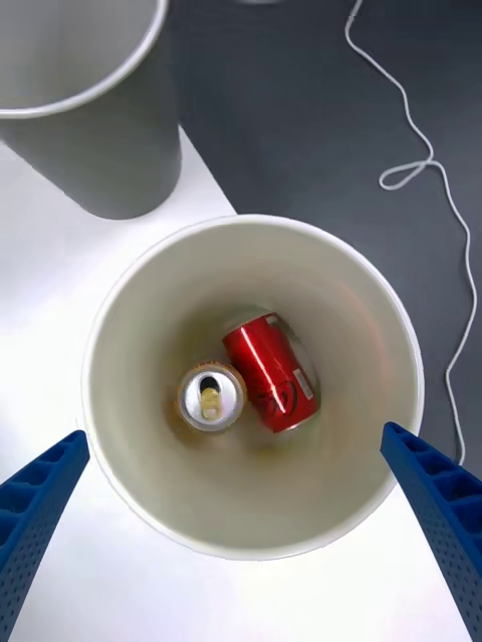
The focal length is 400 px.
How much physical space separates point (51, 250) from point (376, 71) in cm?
140.2

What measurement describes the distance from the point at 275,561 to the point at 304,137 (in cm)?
130.9

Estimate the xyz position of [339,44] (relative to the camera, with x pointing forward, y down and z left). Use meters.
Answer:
(1.417, -1.018, -0.374)

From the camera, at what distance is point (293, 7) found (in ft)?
4.795

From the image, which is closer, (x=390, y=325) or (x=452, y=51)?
(x=390, y=325)

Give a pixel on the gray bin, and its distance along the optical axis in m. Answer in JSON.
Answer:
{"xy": [89, 129], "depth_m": 0.316}

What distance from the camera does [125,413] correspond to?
0.281 meters

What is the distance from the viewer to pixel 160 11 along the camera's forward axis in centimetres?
29.5

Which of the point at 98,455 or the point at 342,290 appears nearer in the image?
the point at 98,455

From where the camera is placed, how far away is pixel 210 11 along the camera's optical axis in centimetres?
147.3

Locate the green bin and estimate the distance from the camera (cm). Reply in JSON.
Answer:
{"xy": [130, 330], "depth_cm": 28.5}

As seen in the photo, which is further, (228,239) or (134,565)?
(134,565)

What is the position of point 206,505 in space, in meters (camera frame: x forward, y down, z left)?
(0.273, 0.126, 0.021)

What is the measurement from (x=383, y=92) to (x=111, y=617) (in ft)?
5.292

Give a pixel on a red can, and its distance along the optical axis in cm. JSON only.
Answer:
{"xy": [269, 373], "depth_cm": 40.3}

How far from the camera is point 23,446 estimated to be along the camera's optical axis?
46.1cm

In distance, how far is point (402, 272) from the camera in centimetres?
125.3

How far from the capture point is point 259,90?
1.398 m

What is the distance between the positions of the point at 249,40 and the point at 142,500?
167.5cm

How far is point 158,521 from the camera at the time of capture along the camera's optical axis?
225 mm
